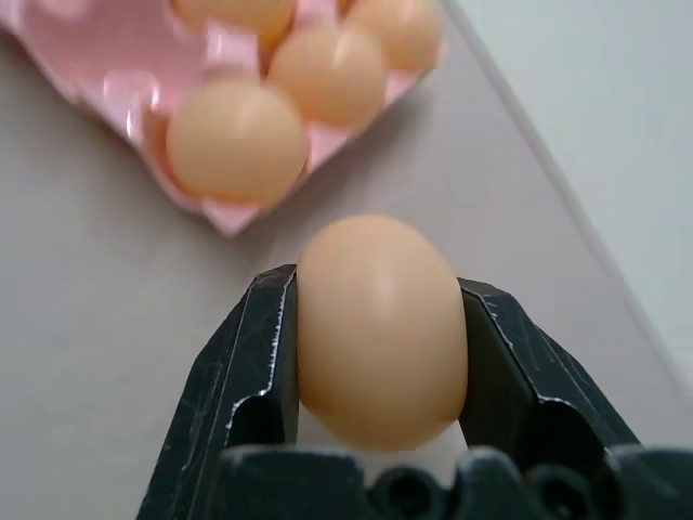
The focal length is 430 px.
Pixel column 649, row 336 — depth, in m?
~0.201 m
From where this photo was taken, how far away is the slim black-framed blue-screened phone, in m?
I can't tell, because I don't see any slim black-framed blue-screened phone.
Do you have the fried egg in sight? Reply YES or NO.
NO
how far pixel column 515, row 386 from pixel column 377, row 378
Answer in m.
~0.022 m
